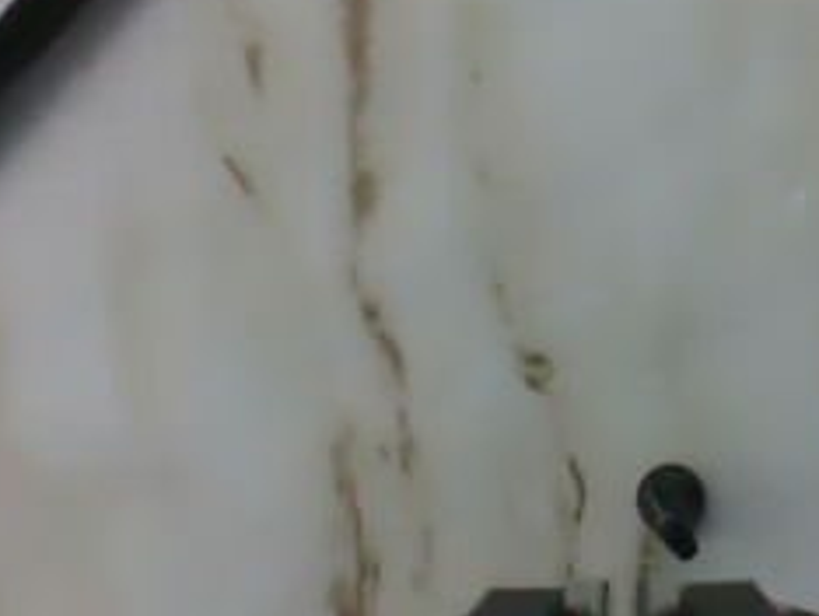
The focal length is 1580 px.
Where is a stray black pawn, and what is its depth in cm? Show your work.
Pixel: (666, 502)
Edges: (672, 463), (672, 554)
Size in pixels = 554 − 463 = 91 px
True size ≈ 1.9 cm
Depth = focal length × true size / size in pixels = 1580 × 1.9 / 91 = 33.0 cm
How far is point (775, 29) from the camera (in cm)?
33.8
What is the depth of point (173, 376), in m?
0.346
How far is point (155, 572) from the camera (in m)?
0.347
